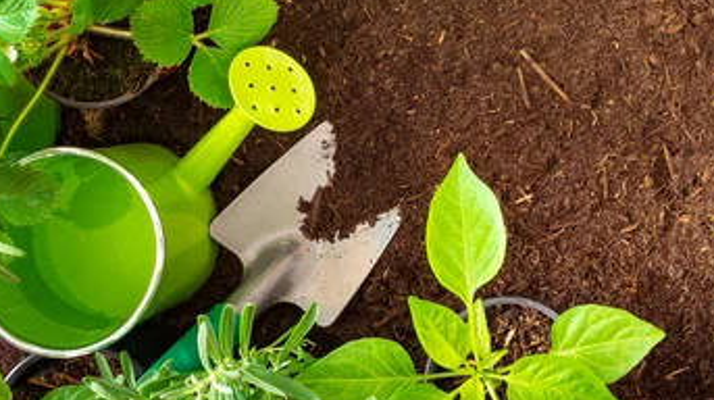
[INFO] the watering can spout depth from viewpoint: 99 cm.
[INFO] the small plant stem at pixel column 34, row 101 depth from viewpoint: 95 cm.
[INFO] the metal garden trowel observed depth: 102 cm.
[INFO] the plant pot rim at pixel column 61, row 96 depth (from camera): 102 cm.
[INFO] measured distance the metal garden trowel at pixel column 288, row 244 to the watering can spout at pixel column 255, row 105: 9 cm.
